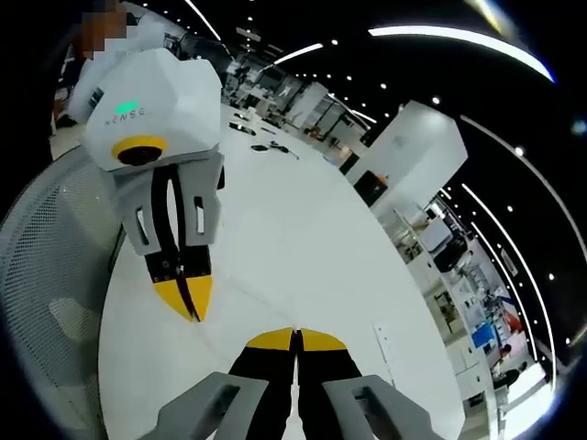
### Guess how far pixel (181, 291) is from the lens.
13.6 cm

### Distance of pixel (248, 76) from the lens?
387.3 cm

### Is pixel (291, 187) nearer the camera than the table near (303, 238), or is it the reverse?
the table near (303, 238)

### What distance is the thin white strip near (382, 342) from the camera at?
42.2 cm

